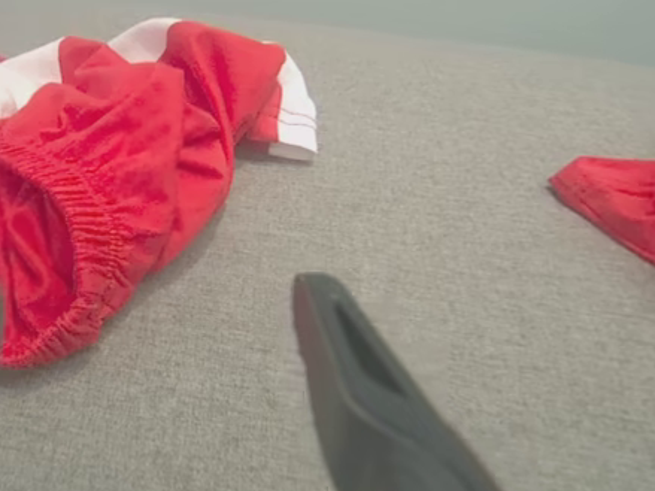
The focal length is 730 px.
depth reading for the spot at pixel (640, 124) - 421 mm
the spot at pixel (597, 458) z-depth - 242 mm
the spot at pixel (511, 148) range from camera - 370 mm
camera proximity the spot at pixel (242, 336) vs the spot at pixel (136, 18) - The spot at pixel (242, 336)
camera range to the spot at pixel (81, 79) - 282 mm
